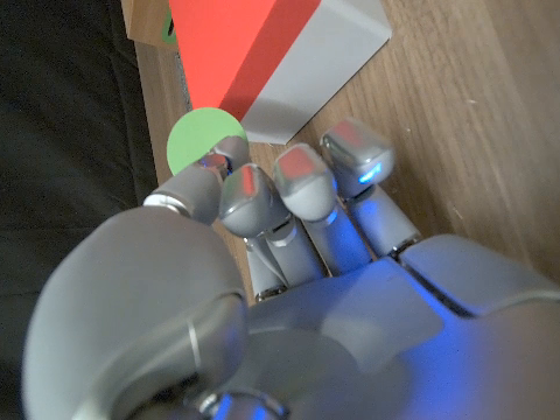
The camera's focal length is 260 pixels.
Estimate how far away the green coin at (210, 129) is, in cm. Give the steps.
Actual size ≈ 3.6 cm
Edges: (166, 150), (235, 118)
Size in the image = √((235 − 166)² + (150 − 118)²) = 76 px
Depth = focal length × actual size ÷ size in the image = 260 × 3.6 ÷ 76 = 12.3 cm
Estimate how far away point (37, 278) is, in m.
0.46
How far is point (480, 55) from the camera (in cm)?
12.1
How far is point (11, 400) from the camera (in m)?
0.41
